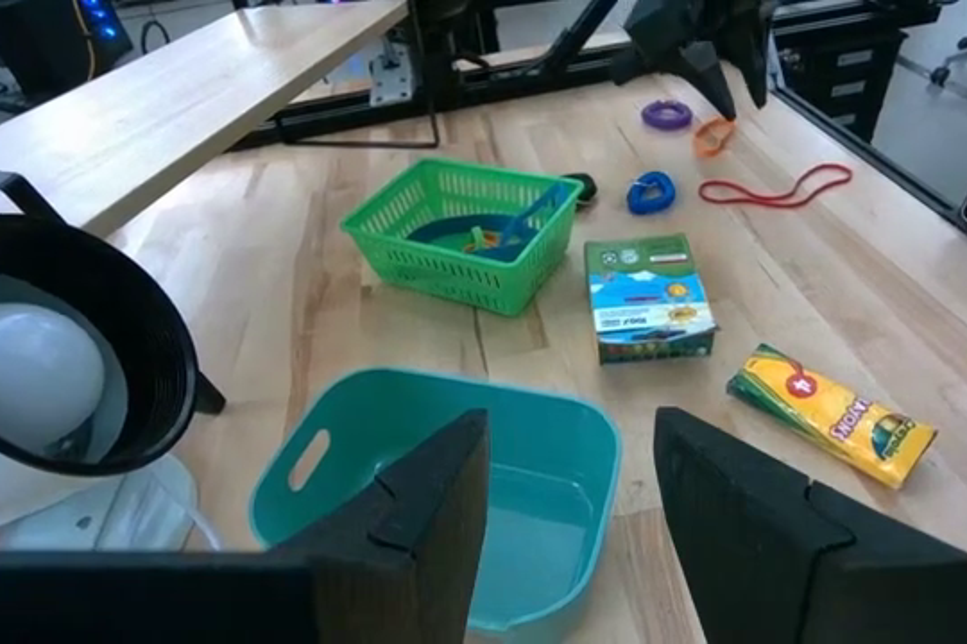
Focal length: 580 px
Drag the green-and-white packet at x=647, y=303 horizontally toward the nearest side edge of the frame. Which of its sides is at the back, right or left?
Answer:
Left.
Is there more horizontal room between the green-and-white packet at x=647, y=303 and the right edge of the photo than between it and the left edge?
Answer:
No.
